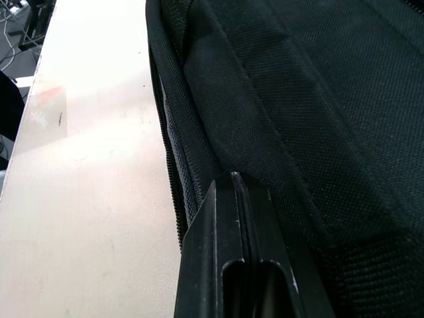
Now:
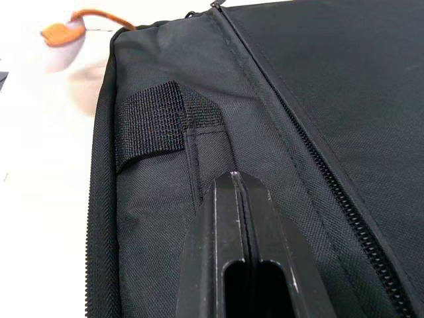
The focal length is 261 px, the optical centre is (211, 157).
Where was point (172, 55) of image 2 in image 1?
out of view
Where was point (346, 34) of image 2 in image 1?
out of view
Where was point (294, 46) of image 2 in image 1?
out of view
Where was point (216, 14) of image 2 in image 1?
out of view
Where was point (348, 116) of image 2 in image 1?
out of view
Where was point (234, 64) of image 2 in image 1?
out of view
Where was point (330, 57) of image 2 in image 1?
out of view
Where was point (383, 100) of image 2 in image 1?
out of view
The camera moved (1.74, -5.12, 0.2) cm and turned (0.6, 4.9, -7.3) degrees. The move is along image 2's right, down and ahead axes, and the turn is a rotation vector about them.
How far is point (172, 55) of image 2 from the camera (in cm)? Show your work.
Match in image 1: out of view, so can't triangulate
Depth by eye ≈ 17.0 cm
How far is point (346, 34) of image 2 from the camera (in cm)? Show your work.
Match in image 1: out of view, so can't triangulate
Depth by eye ≈ 16.7 cm
